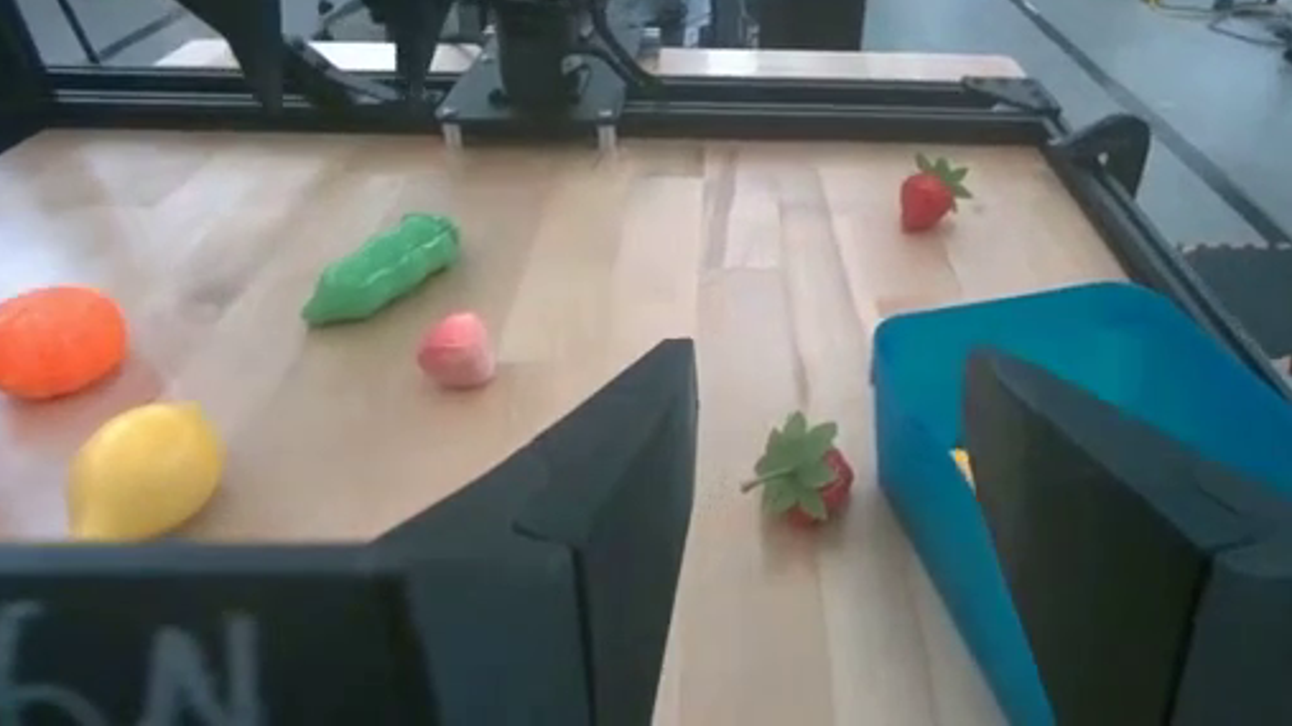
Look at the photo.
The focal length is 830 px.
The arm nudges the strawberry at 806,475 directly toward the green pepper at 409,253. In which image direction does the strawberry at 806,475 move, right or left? left
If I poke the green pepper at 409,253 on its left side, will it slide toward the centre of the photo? yes
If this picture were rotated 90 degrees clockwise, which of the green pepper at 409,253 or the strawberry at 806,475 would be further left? the strawberry
